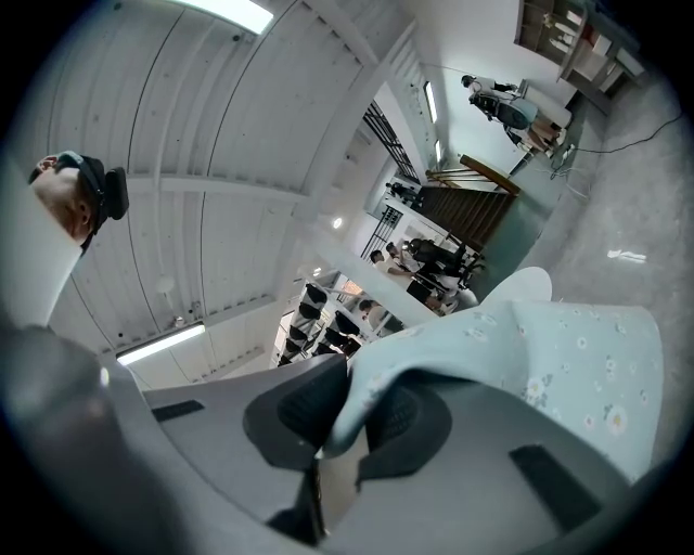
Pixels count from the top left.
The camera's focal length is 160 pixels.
distance from the point at (429, 319) to the point at (213, 279)? I need it in meters. Tell me briefly.
Answer:
2.73 m or so.
Looking at this photo, what's the depth of the point at (406, 261)? I need it in meters. Answer in a sentence.
Answer:
The camera is 2.86 m from the point at (406, 261).
Which of these is closer to the viewer: the point at (310, 242) or the point at (429, 319)? Tell me briefly.
Answer:
The point at (429, 319), I think.
Does the point at (273, 173) fall at a range of less than 4 m from the camera?
Answer:
Yes.
Please report the distance between the lens and the point at (497, 245). I need it in meters. Answer in a sentence.
Answer:
It's roughly 2.08 m from the lens.
is the point at (213, 279) closer than 4 m to the camera
Answer:
Yes.
